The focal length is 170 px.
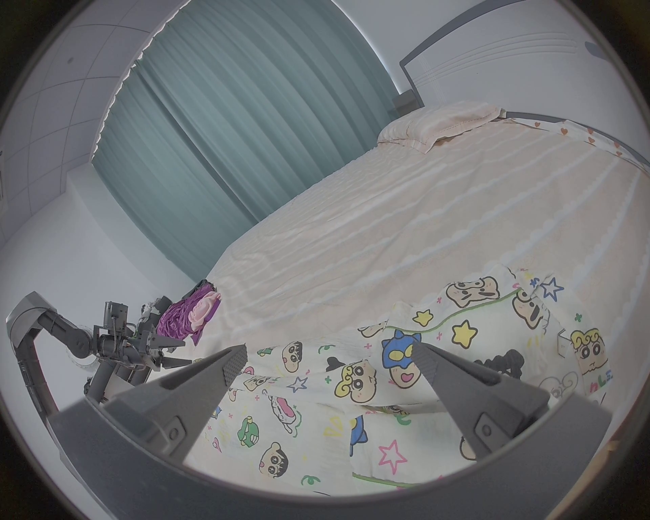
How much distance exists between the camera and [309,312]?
29.2cm

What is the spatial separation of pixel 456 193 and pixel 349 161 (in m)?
1.342

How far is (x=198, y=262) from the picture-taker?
2081 mm

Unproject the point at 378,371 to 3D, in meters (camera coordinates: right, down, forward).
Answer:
(0.050, 0.102, 0.141)

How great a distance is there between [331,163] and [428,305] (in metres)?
1.528

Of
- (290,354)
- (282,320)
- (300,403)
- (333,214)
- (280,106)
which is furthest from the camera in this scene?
(280,106)

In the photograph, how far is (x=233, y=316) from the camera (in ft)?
1.477

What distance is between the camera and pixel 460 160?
1.112 ft

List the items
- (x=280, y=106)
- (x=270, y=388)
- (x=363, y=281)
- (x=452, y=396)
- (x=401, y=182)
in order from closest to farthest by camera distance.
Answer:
(x=452, y=396), (x=270, y=388), (x=363, y=281), (x=401, y=182), (x=280, y=106)

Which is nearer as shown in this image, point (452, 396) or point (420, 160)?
point (452, 396)

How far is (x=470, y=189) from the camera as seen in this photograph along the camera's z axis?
26.0cm

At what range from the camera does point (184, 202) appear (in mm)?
1577

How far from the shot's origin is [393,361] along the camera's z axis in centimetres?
14.1

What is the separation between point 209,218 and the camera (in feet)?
5.622

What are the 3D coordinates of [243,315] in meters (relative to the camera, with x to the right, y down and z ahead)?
(-0.209, 0.140, 0.416)

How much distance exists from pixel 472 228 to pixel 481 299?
14.7 cm

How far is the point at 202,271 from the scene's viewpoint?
7.112 feet

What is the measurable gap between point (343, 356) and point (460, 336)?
0.430 feet

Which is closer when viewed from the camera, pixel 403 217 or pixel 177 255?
pixel 403 217

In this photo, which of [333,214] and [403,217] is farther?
[333,214]

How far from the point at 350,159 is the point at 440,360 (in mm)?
1621

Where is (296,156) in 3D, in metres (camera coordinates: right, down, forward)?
(-0.247, -0.897, 1.370)

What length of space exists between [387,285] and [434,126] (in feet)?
2.120
